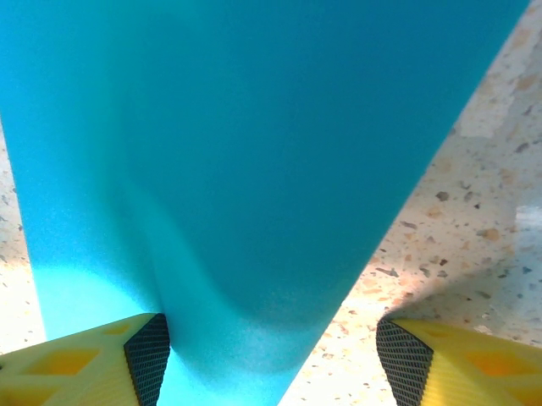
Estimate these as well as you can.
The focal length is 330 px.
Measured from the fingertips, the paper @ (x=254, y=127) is 2.3in away.
